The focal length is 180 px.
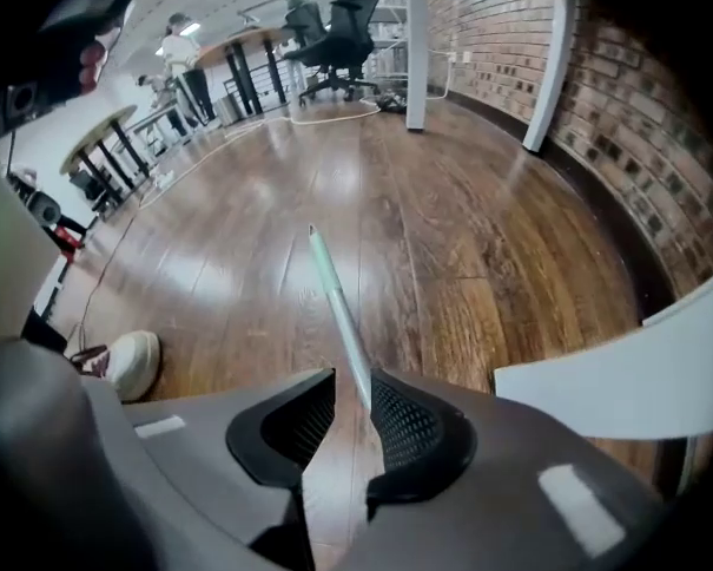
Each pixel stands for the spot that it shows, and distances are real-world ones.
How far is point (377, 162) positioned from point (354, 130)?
0.956 feet

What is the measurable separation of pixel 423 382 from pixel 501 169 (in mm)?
560

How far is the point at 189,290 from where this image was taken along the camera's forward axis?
228 millimetres

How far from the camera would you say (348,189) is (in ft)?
1.019

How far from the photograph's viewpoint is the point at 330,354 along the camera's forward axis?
17.8 cm

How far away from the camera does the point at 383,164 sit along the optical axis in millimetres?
352

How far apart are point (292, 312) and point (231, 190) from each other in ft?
1.318

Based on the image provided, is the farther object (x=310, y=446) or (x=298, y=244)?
(x=298, y=244)

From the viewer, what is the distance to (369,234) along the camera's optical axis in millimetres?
252

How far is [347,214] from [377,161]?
20.5cm

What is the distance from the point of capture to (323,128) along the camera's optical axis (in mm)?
542

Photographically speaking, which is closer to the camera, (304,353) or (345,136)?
(304,353)

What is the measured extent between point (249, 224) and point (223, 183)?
283 mm

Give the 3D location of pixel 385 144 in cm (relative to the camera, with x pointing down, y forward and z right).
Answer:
(-39.0, 41.3, 8.4)

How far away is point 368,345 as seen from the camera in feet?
0.590

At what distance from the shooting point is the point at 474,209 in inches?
10.52

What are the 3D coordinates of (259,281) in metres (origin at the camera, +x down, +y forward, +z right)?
(-0.005, 0.226, -0.133)

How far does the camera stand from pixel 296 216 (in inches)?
11.19

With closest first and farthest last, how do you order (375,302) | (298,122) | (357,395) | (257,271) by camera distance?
(357,395)
(375,302)
(257,271)
(298,122)

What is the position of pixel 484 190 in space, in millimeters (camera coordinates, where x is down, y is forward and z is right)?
(-193, 294, 265)

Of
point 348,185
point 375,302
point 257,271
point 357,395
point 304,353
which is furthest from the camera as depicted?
point 348,185

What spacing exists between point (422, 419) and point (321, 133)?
0.753 meters
